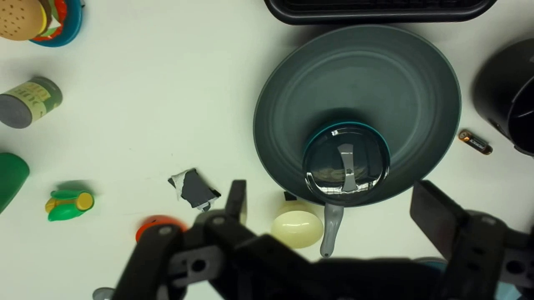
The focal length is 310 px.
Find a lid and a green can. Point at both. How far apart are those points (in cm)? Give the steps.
Lid: pixel (345, 168), depth ≈ 39.0 cm
Green can: pixel (30, 100), depth ≈ 36.3 cm
Gap in the image plane ≈ 38.9 cm
Depth gap = 39.0 − 36.3 = 2.7 cm
Distance = √(gap in the image plane² + depth gap²) = √(38.9² + 2.7²) = 39.0 cm
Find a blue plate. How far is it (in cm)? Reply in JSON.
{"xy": [64, 38], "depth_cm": 35.6}
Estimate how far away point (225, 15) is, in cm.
34.8
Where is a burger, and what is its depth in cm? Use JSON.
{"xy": [32, 18], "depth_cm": 30.3}
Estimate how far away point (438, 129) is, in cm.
39.8
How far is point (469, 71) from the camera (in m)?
0.376
